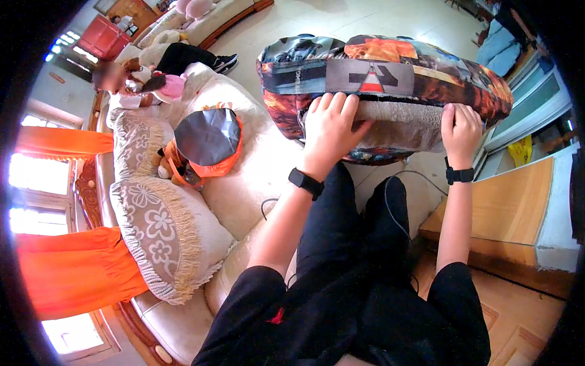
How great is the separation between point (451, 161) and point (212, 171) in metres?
0.87

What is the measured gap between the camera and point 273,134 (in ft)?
2.63

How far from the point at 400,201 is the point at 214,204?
84.0 centimetres

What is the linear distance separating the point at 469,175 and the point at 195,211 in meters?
0.91

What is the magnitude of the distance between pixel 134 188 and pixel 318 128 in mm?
850

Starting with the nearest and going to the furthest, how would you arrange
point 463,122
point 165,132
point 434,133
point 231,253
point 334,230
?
point 463,122
point 434,133
point 334,230
point 231,253
point 165,132

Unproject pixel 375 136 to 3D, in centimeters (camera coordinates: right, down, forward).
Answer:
(16.2, -9.4, 33.6)

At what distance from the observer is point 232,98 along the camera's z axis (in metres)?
0.94

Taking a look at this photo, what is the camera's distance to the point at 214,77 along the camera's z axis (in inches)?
41.82

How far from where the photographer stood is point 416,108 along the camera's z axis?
0.791 ft

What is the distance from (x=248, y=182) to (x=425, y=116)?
74.1cm

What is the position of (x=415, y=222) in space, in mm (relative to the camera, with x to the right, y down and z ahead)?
(753, 231, 952)

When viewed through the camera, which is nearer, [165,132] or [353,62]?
[353,62]

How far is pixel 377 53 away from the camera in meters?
0.24

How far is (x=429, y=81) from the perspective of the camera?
0.716 feet

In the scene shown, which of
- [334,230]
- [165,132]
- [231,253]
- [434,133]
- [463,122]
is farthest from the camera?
[165,132]

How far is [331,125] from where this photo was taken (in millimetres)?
264

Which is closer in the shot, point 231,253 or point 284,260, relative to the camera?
point 284,260

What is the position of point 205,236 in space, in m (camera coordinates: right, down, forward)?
(-0.355, 0.211, 0.685)

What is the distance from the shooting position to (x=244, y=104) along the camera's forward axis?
91.2cm

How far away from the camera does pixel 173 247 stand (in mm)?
564

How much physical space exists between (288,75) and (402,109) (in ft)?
0.63

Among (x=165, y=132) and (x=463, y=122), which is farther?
(x=165, y=132)
